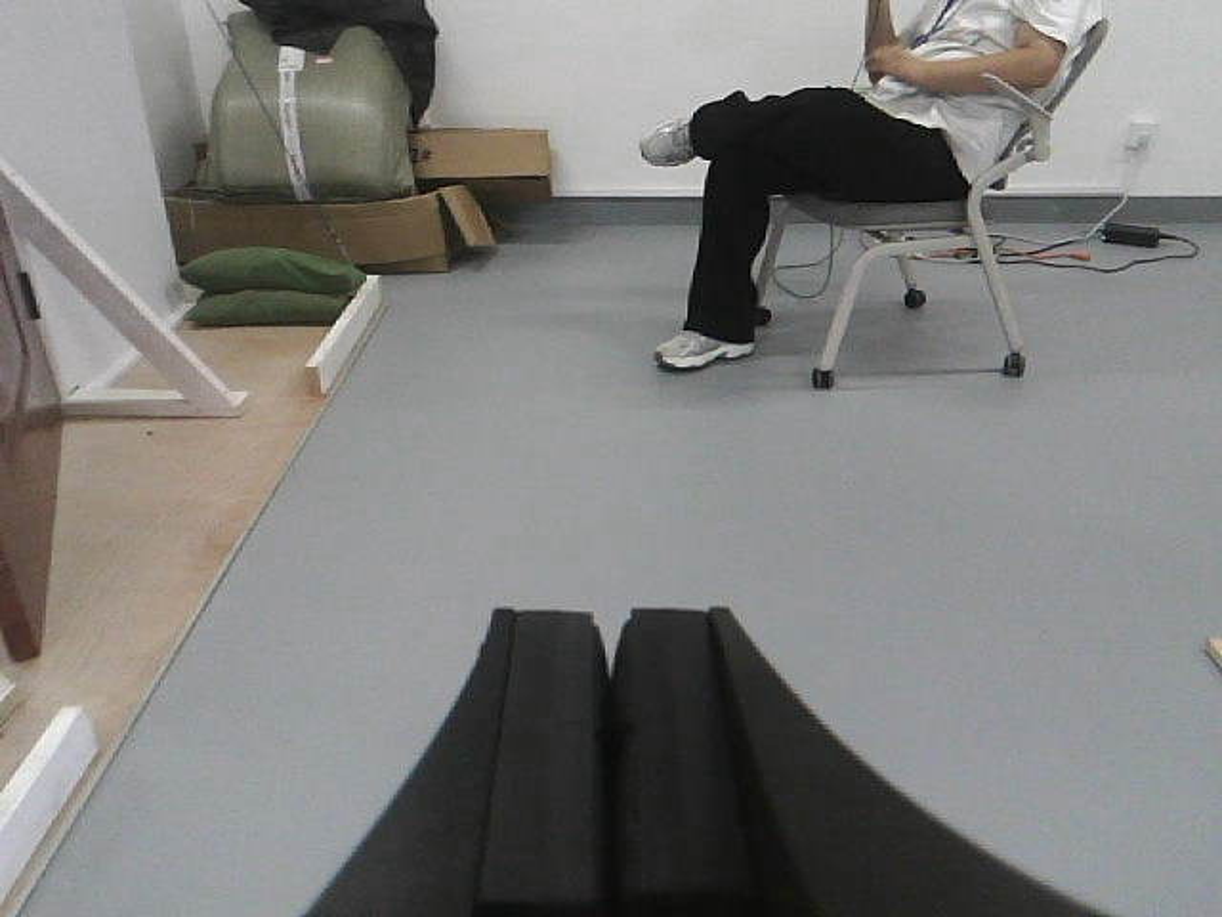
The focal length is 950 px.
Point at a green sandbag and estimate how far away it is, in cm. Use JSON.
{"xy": [256, 266], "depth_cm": 258.4}
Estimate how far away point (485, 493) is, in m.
1.880
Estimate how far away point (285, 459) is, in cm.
198.0
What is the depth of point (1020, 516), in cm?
180.3
